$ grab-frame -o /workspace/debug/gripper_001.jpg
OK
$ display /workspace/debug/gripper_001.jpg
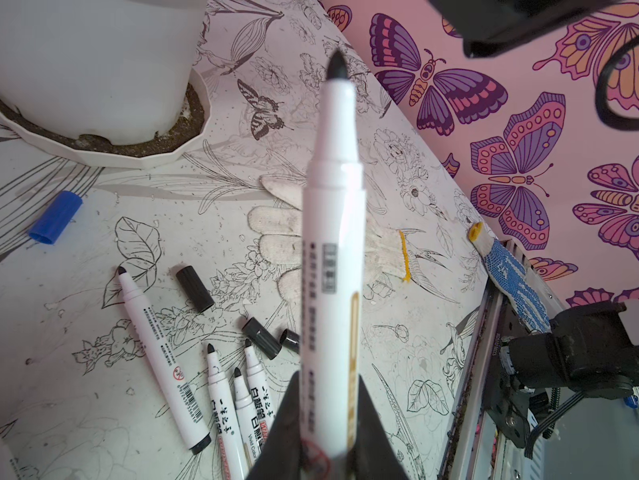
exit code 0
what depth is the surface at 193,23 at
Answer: roughly 7.2in
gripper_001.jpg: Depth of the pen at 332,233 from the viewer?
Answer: roughly 1.9in
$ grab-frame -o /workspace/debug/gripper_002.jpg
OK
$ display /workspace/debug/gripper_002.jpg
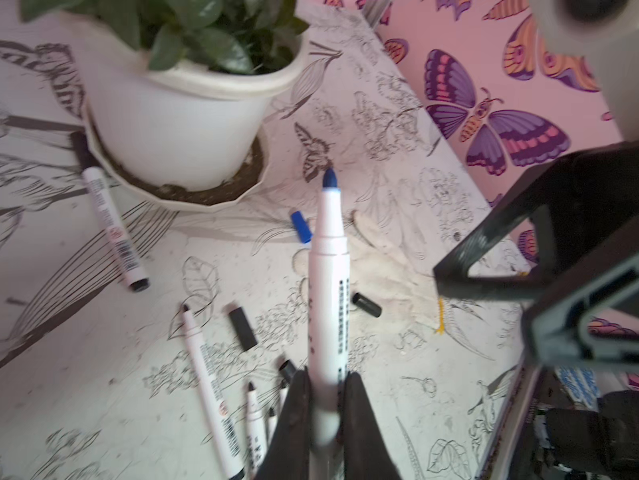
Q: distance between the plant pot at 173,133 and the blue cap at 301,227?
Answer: roughly 6.0in
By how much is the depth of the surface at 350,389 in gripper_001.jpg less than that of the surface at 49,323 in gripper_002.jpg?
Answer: 5.2in
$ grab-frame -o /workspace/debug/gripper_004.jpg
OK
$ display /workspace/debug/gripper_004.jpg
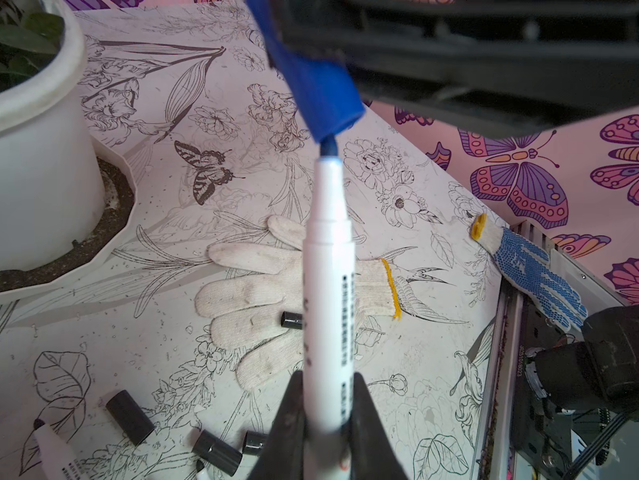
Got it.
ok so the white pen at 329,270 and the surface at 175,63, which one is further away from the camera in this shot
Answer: the surface at 175,63
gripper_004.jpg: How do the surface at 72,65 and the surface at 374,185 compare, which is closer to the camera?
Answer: the surface at 72,65
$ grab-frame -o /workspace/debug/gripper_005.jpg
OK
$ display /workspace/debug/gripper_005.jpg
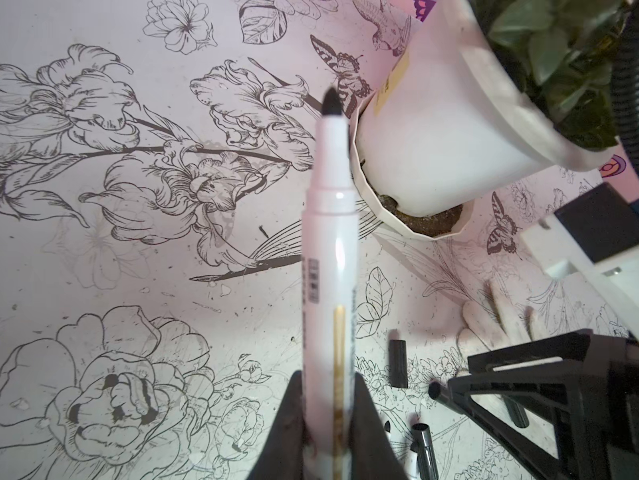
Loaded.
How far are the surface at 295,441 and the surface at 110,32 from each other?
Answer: roughly 11.2in
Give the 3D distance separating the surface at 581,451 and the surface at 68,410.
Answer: roughly 10.0in
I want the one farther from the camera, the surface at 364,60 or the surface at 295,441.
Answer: the surface at 364,60
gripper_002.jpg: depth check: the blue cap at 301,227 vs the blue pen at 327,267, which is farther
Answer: the blue cap
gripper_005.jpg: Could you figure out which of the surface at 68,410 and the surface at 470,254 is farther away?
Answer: the surface at 470,254
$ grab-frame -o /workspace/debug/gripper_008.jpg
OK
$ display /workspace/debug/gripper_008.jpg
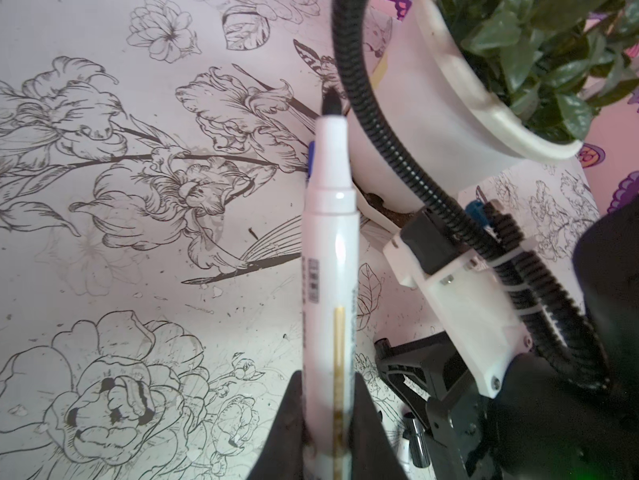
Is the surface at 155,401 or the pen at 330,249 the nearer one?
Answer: the pen at 330,249
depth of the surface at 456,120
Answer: roughly 6.5in
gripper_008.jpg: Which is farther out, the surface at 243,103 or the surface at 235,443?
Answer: the surface at 243,103
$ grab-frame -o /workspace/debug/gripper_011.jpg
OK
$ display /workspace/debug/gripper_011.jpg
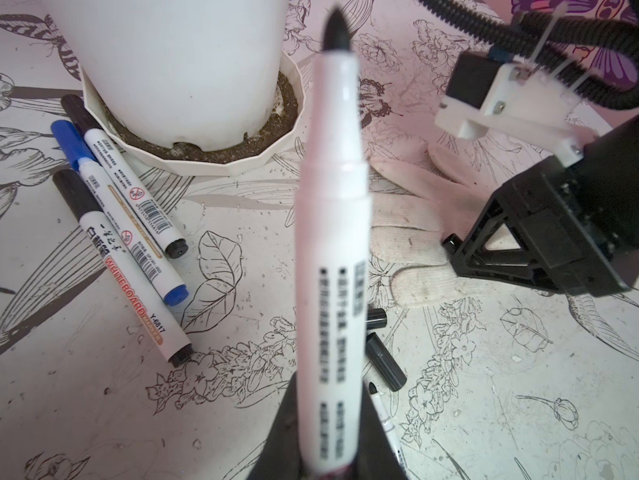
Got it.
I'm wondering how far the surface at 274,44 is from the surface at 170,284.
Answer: roughly 6.1in
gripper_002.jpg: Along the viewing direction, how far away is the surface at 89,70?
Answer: roughly 6.3in
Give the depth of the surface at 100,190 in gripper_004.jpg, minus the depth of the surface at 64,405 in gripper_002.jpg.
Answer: 2.4in
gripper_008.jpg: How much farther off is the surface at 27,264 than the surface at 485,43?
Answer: roughly 2.0in
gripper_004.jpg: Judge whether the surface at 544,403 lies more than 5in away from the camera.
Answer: yes
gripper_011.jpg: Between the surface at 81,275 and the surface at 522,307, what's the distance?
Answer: roughly 12.8in
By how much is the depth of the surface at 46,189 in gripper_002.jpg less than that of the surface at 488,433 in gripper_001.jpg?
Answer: 4.3in
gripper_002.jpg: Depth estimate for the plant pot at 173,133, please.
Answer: roughly 7.5in
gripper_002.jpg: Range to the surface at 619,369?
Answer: roughly 2.9in
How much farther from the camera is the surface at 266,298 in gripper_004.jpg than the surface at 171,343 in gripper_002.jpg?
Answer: 2.0in
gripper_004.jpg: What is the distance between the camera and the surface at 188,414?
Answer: roughly 8.2in
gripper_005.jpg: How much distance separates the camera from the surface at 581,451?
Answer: roughly 4.8in
